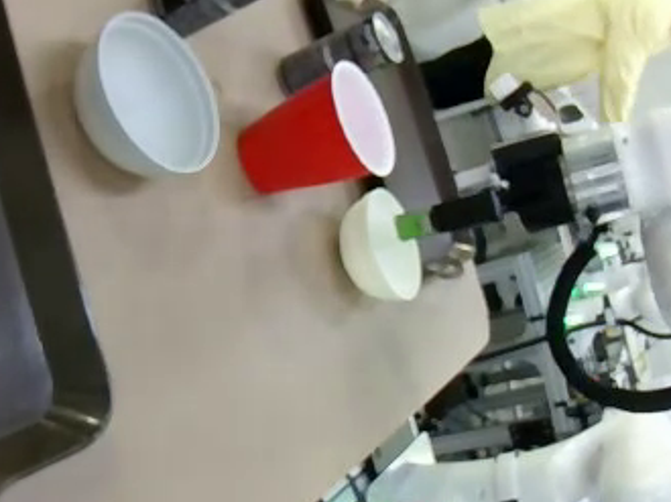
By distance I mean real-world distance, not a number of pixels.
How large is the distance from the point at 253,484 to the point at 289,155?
0.25 meters

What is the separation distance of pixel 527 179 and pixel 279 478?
0.31m

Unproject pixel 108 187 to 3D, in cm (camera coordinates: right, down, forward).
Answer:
(-14.1, -4.1, 44.6)

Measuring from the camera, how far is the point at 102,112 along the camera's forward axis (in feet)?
1.37

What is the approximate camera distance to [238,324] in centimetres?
53.6

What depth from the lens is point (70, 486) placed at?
362 mm

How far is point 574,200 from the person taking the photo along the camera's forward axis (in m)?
0.58

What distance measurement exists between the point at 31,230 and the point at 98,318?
67 mm

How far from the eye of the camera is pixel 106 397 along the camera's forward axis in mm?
375

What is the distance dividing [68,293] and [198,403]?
0.441 ft

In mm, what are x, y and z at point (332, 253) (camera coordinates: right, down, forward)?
(-2, 2, 692)

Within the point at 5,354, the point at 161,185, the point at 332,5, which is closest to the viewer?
the point at 5,354

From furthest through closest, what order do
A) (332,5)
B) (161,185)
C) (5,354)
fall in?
(332,5), (161,185), (5,354)

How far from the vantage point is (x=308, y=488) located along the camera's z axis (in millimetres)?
547

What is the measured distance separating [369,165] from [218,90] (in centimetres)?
13.9

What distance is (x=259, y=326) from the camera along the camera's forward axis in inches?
21.81

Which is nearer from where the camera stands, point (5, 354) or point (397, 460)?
point (5, 354)

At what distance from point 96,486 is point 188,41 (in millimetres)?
354

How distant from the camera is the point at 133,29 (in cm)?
46.2

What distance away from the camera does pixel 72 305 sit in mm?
378

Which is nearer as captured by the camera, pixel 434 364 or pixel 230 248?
pixel 230 248

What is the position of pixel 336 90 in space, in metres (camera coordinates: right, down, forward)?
(0.003, -0.120, 0.546)

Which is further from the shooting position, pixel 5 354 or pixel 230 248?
pixel 230 248
